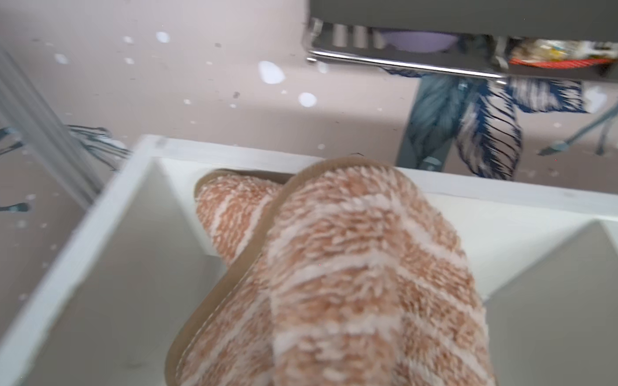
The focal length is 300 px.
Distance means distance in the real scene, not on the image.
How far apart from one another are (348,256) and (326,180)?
0.023 meters

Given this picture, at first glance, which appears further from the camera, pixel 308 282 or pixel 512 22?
pixel 512 22

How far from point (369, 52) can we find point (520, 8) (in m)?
0.080

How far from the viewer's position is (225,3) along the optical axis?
342mm

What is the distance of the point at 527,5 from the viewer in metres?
0.152

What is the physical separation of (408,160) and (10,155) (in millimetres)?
596

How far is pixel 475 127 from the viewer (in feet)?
1.412

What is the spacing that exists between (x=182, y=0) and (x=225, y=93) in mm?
112

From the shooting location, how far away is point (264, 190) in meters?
0.119

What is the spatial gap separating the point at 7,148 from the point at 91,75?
15.8 centimetres

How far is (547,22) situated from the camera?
0.157 metres

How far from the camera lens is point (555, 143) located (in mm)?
441

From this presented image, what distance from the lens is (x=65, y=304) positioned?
3.74 inches

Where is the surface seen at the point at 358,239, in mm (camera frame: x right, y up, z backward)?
(13, -12, -78)

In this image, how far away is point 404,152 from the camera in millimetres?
480

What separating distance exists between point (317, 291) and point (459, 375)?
0.161ft

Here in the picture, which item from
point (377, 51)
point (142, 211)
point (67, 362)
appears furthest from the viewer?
point (377, 51)

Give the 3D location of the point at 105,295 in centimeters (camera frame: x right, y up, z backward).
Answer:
(-7.4, -3.5, -11.0)

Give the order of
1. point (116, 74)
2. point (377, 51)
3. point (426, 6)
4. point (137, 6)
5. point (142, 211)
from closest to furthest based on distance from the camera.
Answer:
point (142, 211)
point (426, 6)
point (377, 51)
point (137, 6)
point (116, 74)

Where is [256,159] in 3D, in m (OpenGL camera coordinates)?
(-0.023, 0.014, -0.134)

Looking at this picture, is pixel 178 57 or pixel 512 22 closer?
pixel 512 22

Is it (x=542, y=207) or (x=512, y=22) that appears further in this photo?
(x=512, y=22)

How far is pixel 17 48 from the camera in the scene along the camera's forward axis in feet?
1.307
